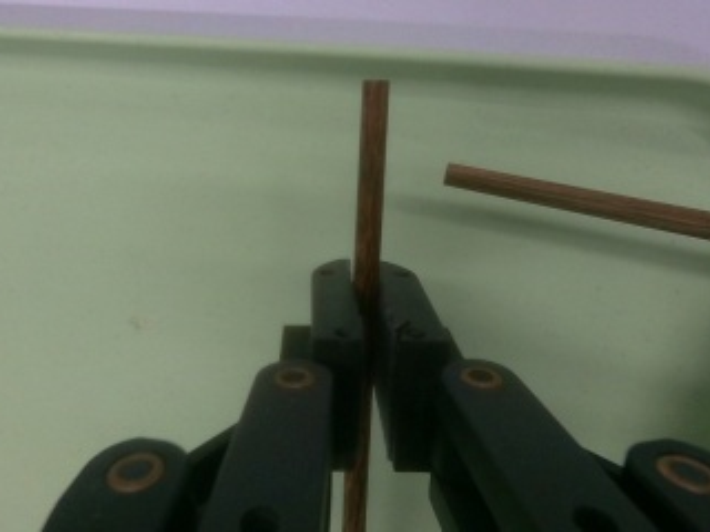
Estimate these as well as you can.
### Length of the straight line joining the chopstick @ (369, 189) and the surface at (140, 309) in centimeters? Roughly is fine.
Best guess: 8 cm.

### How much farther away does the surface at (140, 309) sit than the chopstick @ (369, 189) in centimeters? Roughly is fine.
3 cm.

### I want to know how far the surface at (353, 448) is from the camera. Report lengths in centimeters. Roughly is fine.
The surface at (353, 448) sits about 8 cm away.

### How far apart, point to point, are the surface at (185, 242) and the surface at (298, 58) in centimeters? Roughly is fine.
The distance is about 6 cm.

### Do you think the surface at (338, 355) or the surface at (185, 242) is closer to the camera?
The surface at (338, 355) is closer.

